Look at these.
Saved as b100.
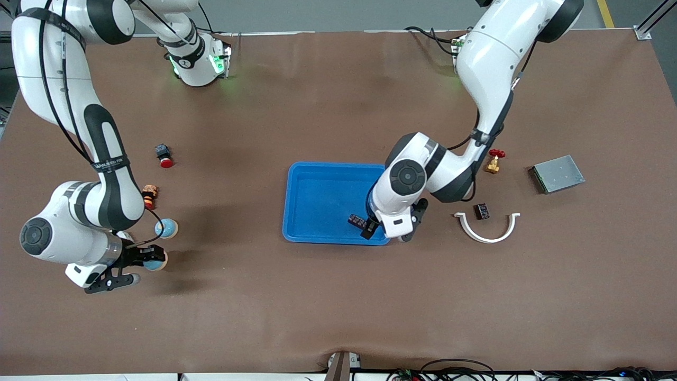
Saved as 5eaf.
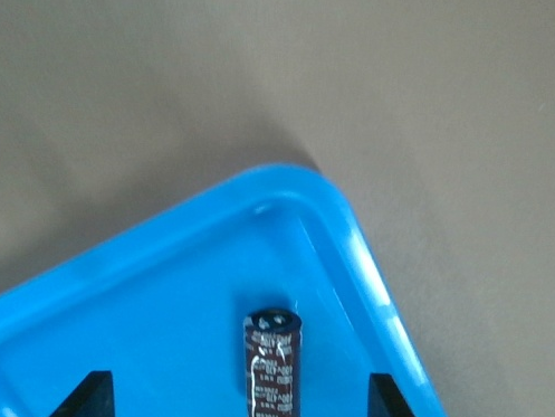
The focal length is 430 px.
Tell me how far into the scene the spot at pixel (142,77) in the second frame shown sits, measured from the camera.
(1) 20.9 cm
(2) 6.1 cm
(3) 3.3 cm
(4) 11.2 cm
1

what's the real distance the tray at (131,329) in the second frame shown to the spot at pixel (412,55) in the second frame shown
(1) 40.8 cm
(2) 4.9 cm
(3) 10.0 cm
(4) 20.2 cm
4

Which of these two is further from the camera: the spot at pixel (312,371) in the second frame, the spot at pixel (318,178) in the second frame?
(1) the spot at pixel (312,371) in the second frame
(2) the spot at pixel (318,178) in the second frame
1

